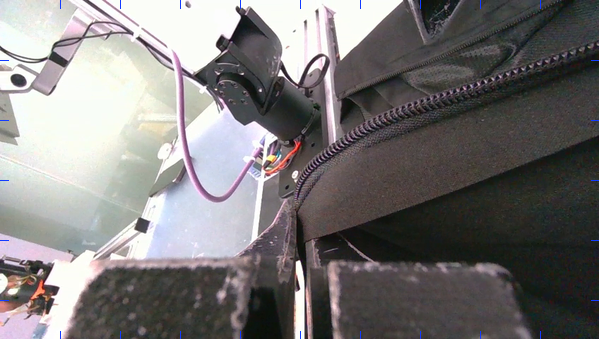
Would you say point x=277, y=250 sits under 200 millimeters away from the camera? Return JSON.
{"estimate": true}

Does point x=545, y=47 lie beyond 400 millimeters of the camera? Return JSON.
{"estimate": false}

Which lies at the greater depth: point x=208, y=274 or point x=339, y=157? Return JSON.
{"estimate": "point x=339, y=157"}

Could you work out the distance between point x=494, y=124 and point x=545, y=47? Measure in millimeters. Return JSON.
{"estimate_mm": 162}

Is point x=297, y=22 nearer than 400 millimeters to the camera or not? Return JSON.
{"estimate": false}

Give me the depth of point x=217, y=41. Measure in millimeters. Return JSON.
{"estimate_mm": 275}

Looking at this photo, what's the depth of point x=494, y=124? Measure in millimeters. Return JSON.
{"estimate_mm": 105}

